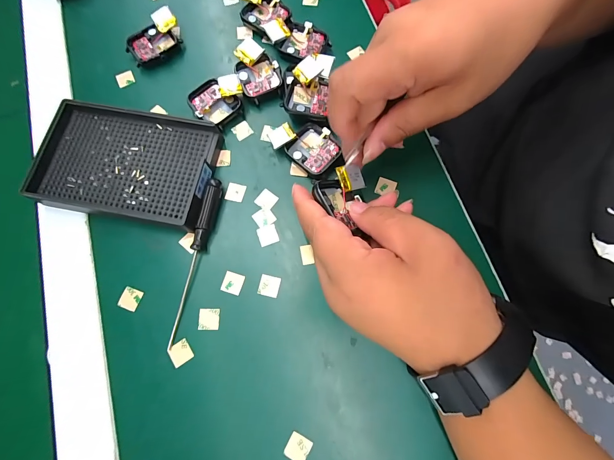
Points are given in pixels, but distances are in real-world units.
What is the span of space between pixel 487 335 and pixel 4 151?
2070mm

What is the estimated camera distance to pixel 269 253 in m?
0.238

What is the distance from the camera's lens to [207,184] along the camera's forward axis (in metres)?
0.239

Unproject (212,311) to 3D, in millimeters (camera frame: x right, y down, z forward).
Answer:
(-73, 62, 228)

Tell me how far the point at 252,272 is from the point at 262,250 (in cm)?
1.9

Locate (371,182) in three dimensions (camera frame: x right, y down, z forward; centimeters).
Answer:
(5.5, -4.1, 25.5)

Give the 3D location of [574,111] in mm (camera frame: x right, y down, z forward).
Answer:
(240, -106, 268)

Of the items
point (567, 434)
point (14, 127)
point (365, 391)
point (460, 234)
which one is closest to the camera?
point (567, 434)

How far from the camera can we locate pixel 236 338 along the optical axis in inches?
8.82

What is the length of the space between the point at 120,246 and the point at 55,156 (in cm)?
9.5

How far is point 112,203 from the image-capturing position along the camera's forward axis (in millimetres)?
239

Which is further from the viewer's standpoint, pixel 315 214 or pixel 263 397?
pixel 263 397

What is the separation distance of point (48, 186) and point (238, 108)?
0.167 metres

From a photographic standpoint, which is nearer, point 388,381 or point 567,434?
point 567,434

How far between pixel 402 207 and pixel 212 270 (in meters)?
0.153

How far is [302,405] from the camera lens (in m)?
0.209

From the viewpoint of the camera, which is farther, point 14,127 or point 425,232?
point 14,127

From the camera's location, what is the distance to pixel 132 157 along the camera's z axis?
0.249 metres

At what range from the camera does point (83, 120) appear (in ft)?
0.851

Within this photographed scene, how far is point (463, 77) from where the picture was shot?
167 millimetres

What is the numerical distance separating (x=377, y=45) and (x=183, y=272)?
206mm

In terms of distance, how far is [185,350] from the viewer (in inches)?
8.70

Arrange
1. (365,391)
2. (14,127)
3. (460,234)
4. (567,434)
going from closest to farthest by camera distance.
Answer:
1. (567,434)
2. (365,391)
3. (460,234)
4. (14,127)
